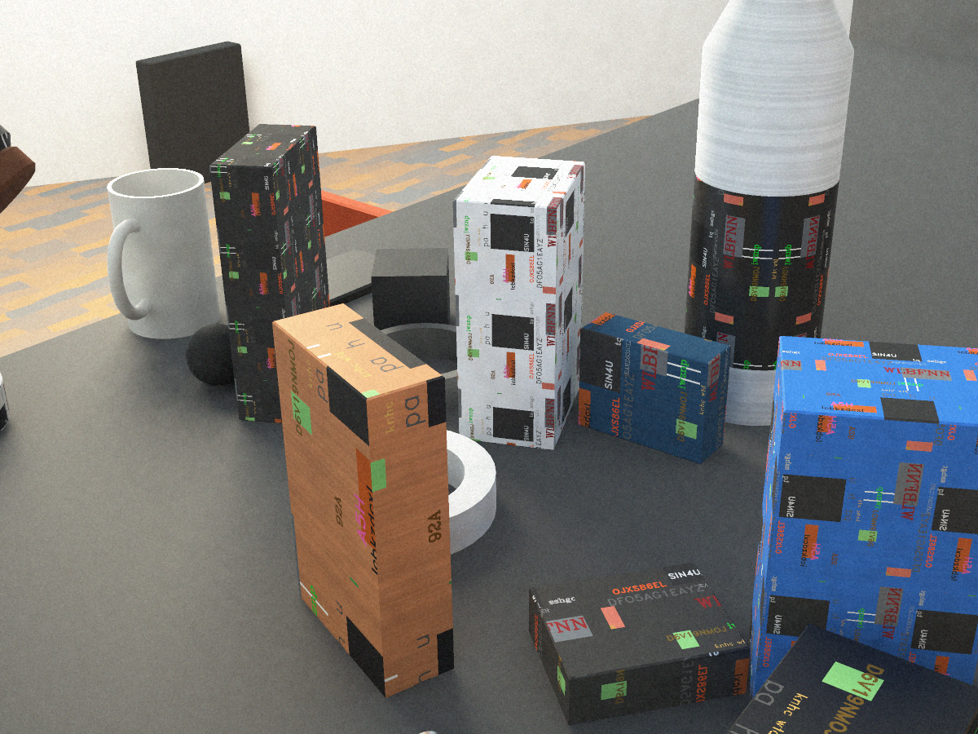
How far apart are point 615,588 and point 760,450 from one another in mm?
209

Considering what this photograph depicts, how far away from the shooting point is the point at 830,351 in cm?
53.4

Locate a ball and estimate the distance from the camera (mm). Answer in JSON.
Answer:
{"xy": [211, 355], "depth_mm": 839}

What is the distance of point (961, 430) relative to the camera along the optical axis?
1.568 feet

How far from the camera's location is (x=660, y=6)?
168.54 inches

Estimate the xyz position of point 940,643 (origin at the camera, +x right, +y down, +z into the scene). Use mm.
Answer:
(190, 116, 522)

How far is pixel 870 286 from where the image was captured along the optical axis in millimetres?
1006

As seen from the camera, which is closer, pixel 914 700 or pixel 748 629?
pixel 914 700

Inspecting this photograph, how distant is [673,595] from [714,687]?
1.93 inches

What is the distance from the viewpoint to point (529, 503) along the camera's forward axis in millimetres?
727

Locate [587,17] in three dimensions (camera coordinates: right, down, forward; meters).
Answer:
(0.331, -1.179, 4.205)

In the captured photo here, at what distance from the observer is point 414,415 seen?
52.6 centimetres

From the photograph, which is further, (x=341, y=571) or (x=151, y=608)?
(x=151, y=608)

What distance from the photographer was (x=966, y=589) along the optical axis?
1.669ft

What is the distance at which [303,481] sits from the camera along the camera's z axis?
59.9 centimetres

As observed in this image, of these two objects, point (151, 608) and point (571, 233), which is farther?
point (571, 233)

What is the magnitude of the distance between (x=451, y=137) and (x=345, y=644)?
3725 millimetres

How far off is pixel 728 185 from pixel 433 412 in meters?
0.300
